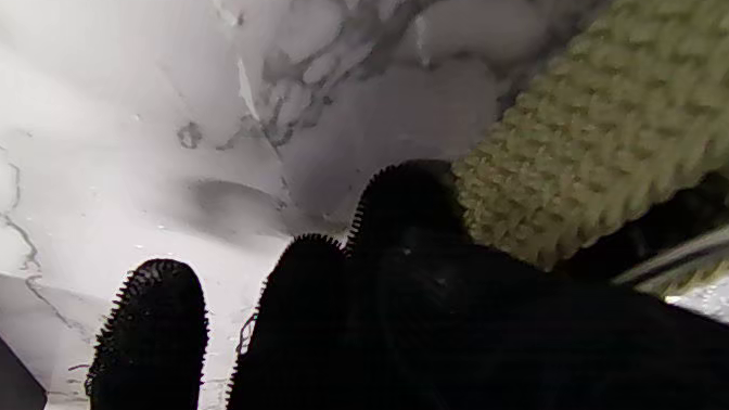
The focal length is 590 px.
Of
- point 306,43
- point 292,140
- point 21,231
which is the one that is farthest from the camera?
point 21,231

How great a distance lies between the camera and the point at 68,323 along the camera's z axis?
0.659ft

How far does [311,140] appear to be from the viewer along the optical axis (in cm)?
12.1

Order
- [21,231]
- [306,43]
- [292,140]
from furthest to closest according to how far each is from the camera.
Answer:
1. [21,231]
2. [292,140]
3. [306,43]

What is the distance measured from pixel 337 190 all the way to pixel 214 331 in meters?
0.10

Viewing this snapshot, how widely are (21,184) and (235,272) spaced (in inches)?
2.36

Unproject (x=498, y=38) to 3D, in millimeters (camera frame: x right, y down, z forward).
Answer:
(22, -27, 101)

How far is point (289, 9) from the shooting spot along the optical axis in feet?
0.31

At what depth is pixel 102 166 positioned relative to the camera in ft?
0.42

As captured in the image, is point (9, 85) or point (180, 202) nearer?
point (9, 85)

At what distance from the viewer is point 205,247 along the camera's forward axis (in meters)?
0.16

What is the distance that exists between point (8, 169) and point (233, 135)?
0.05 m

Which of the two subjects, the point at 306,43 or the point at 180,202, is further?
the point at 180,202

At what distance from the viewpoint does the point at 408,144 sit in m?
0.12

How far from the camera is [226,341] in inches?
8.48

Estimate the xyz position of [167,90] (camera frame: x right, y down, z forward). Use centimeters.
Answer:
(-3.6, -2.1, 10.9)

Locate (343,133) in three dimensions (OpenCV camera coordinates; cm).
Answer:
(-0.4, -1.4, 12.0)

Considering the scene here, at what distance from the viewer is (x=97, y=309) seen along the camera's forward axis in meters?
0.19

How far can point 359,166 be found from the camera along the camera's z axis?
5.08 inches

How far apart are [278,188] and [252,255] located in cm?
3.4

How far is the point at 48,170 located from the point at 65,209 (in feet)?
0.05

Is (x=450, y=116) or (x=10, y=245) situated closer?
(x=450, y=116)

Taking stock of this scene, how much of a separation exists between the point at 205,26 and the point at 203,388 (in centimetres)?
21.1
